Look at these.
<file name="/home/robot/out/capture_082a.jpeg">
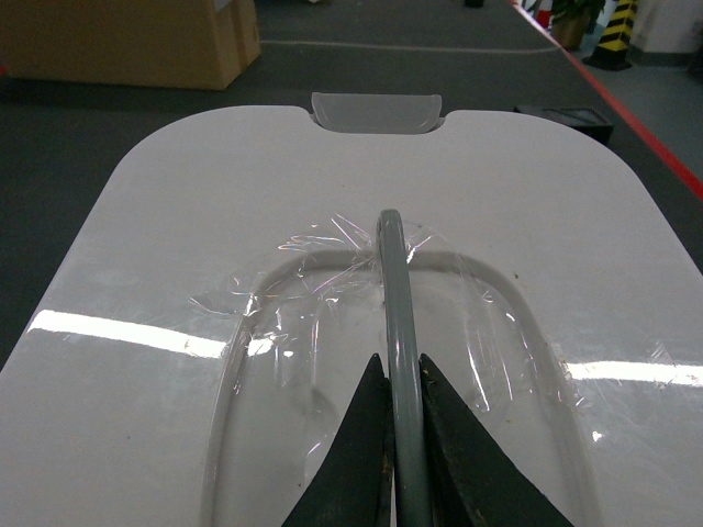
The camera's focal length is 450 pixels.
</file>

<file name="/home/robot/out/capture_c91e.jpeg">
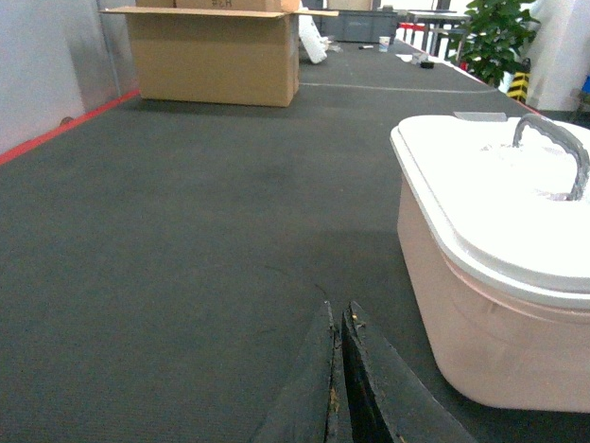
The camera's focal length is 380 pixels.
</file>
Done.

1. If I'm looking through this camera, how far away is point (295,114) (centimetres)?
107.9
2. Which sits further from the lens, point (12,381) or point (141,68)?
point (141,68)
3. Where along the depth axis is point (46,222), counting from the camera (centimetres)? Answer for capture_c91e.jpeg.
55.9
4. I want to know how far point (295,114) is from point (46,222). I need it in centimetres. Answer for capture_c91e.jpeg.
70.1
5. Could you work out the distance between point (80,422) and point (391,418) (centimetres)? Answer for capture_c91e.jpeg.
32.7
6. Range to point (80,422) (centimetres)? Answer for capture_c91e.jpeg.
30.0
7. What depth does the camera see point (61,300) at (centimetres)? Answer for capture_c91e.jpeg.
41.7
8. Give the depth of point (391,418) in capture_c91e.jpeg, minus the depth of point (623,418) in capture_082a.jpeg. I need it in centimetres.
-6.2
